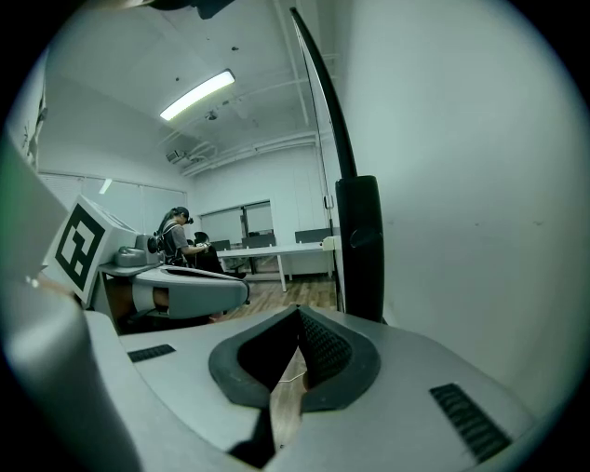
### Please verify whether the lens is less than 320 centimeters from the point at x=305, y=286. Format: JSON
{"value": true}

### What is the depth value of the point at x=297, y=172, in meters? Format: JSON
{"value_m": 2.835}

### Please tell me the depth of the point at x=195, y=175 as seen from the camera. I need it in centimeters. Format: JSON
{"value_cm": 330.1}

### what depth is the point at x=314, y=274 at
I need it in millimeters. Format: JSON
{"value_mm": 2835}

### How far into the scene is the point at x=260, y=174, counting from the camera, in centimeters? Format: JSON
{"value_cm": 298.6}

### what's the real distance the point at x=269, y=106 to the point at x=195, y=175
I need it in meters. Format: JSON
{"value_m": 2.683}

